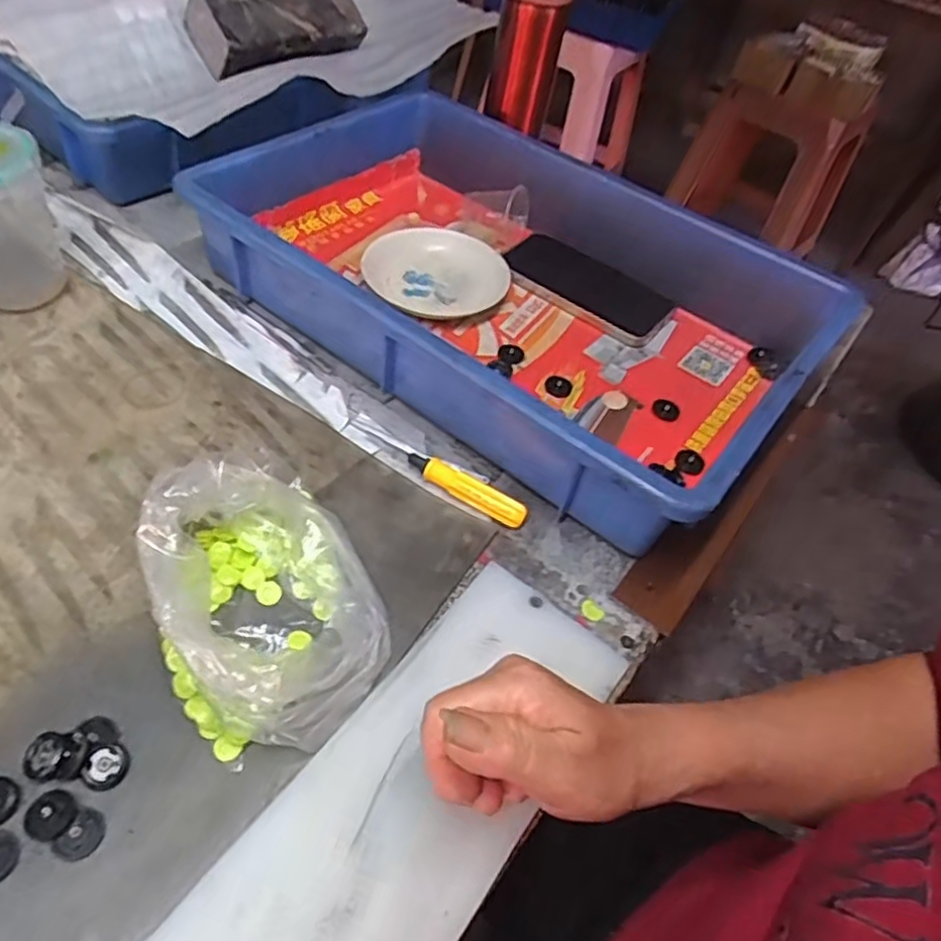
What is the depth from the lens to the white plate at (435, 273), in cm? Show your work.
Opposite edges: (363, 251), (507, 293)
Actual size across the view ≈ 12.6 cm
Apparent size = √((507 − 363)² + (293 − 251)²) = 150 px
Focal length ≈ 690 px
Distance = focal length × actual size ÷ apparent size = 690 × 12.6 ÷ 150 = 58.0 cm
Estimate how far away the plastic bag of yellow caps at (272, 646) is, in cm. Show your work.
Opposite edges: (228, 461), (228, 761)
Actual size across the view ≈ 15.1 cm
Apparent size = 761 − 461 = 300 px
Distance = focal length × actual size ÷ apparent size = 690 × 15.1 ÷ 300 = 34.7 cm
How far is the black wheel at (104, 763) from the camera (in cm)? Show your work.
Opposite edges: (81, 766), (129, 766)
Actual size across the view ≈ 2.2 cm
Apparent size = 129 − 81 = 48 px
Distance = focal length × actual size ÷ apparent size = 690 × 2.2 ÷ 48 = 31.6 cm
